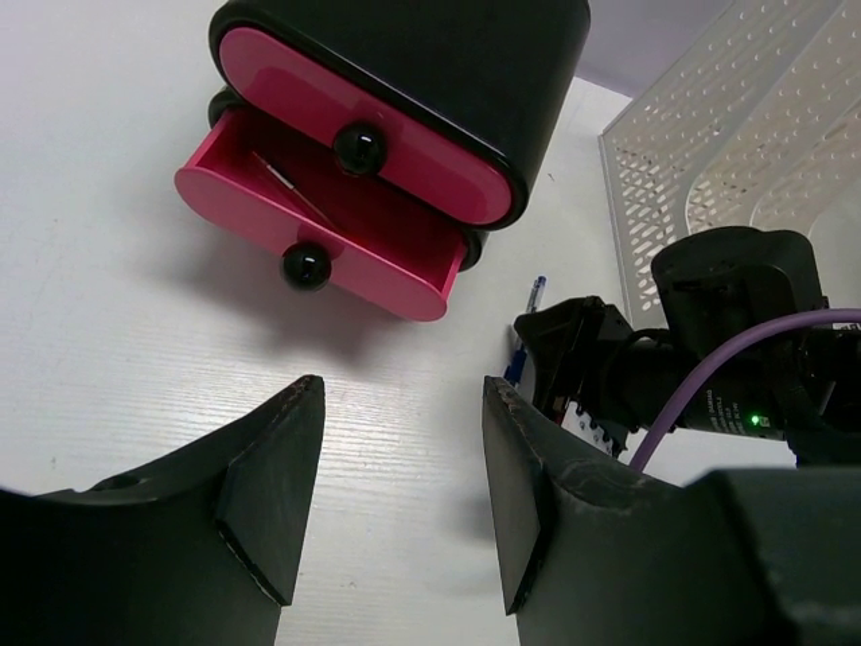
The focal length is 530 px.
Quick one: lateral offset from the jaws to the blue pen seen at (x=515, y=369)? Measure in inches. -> 3.3 in right.
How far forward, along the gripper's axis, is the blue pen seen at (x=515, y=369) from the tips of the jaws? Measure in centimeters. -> 17.6 cm.
